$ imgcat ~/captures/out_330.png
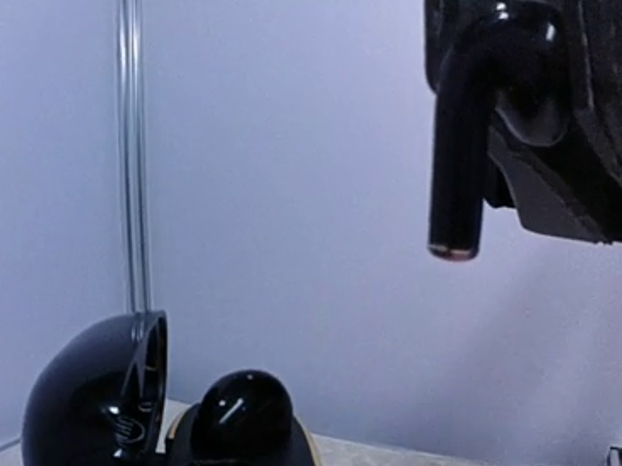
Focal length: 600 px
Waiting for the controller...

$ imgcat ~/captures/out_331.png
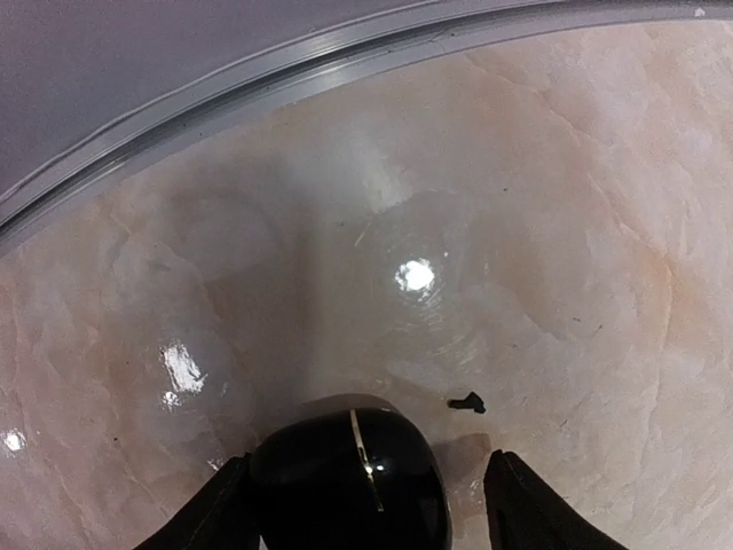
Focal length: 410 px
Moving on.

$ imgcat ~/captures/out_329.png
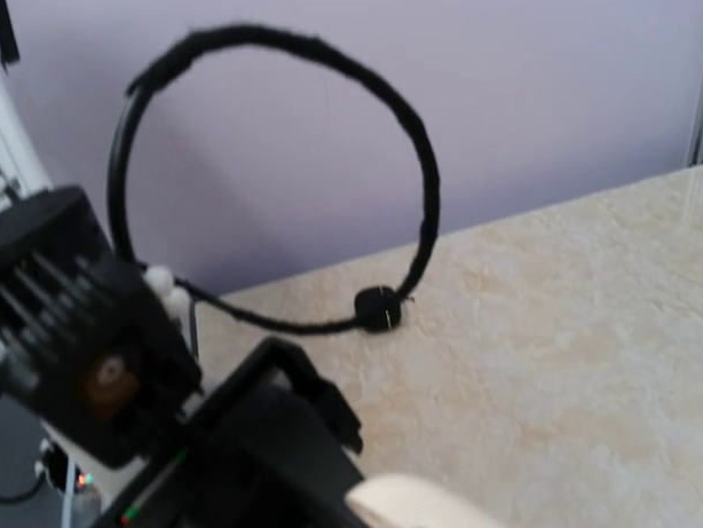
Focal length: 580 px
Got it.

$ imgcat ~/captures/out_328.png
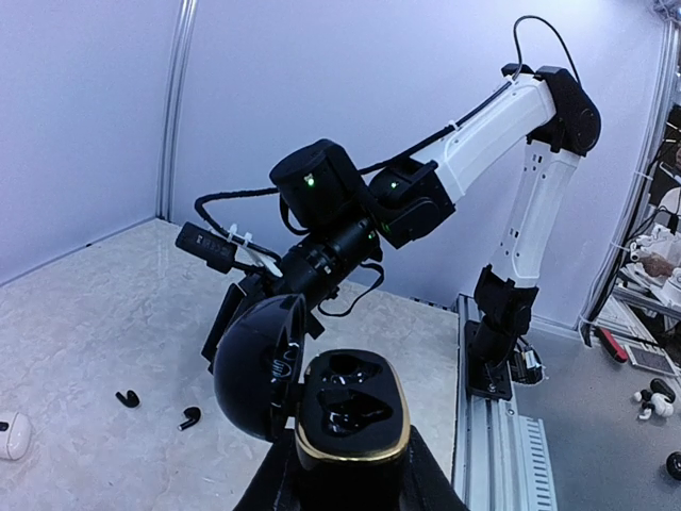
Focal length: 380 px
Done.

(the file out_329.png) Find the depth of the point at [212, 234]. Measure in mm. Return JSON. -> {"value_mm": 654}
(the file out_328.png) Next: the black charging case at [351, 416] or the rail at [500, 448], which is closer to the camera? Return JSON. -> {"value": "black charging case"}
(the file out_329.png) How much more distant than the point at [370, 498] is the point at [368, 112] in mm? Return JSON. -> {"value_mm": 505}
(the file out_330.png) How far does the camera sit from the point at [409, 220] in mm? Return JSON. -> {"value_mm": 763}
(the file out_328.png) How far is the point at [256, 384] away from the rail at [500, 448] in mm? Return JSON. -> {"value_mm": 418}
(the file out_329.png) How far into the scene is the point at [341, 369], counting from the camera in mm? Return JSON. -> {"value_mm": 540}
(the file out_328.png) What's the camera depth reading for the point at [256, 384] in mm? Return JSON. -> {"value_mm": 83}
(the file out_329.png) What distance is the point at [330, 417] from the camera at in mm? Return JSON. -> {"value_mm": 199}
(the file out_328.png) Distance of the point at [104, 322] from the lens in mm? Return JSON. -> {"value_mm": 452}
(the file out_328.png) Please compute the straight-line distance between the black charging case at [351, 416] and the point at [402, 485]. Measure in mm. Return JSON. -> {"value_mm": 18}
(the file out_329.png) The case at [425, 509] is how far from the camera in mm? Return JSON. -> {"value_mm": 109}
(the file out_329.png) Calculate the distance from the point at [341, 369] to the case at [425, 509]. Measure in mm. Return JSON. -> {"value_mm": 434}
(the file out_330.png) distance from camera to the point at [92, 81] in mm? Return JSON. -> {"value_mm": 841}
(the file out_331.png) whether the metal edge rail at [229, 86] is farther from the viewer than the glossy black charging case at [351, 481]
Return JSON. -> {"value": true}
